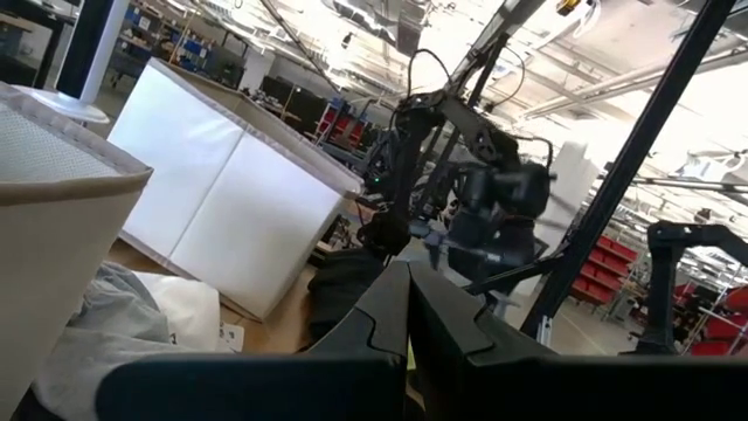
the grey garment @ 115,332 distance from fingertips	27cm
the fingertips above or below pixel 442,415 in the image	above
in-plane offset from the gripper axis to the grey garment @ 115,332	left: 20cm, down: 12cm
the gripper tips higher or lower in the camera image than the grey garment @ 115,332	higher
